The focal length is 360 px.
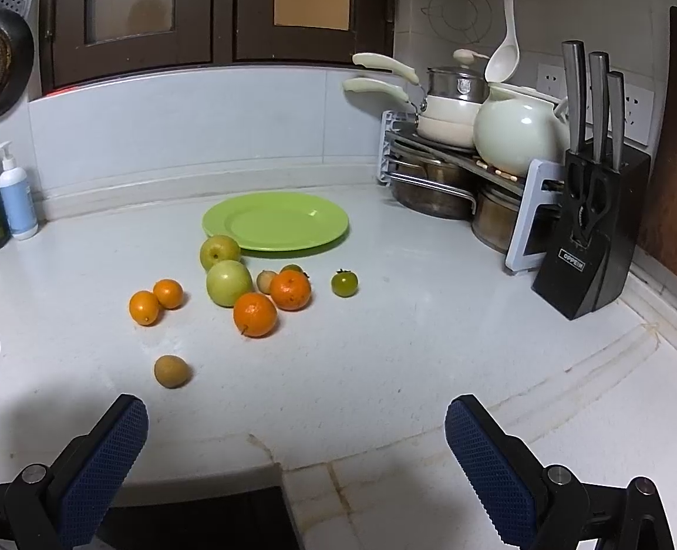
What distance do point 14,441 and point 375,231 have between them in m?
0.544

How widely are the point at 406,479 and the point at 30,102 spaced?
804 mm

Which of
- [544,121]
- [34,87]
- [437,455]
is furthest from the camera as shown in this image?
[34,87]

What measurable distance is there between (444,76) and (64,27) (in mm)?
747

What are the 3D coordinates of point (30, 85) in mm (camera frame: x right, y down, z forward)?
(-563, -374, 424)

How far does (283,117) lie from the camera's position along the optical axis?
0.663 m

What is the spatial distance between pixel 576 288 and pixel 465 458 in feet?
1.335

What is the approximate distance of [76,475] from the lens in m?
0.057

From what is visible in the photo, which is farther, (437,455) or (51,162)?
(51,162)

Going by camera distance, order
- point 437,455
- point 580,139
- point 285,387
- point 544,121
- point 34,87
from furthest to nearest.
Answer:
1. point 34,87
2. point 544,121
3. point 580,139
4. point 285,387
5. point 437,455

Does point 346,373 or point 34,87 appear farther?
point 34,87

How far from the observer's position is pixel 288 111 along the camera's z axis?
0.660 m

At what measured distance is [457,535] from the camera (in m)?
0.183

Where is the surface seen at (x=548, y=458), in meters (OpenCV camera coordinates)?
(0.179, 0.147, 0.234)

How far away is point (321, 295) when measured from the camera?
1.337 feet

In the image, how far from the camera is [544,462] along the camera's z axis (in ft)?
0.758

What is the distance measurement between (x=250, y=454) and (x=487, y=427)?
0.630 feet

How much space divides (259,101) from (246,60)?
0.360 feet

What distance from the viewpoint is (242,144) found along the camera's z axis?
0.662 meters

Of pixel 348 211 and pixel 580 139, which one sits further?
pixel 348 211

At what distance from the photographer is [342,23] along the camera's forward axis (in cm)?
67.4

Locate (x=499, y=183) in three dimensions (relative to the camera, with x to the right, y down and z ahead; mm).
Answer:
(231, -130, 467)

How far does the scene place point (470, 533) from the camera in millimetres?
184
